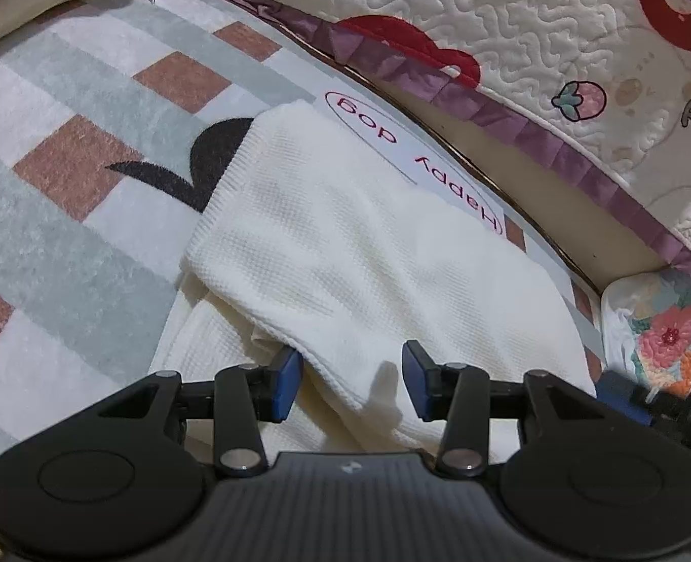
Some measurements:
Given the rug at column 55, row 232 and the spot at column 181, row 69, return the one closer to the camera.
the rug at column 55, row 232
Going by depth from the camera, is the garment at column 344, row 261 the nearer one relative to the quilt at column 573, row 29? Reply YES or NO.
YES
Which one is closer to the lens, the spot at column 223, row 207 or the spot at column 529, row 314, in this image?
the spot at column 223, row 207
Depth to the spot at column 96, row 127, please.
20.5 centimeters
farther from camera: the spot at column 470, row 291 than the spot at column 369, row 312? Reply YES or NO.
YES
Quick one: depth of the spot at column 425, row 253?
19.5 centimeters
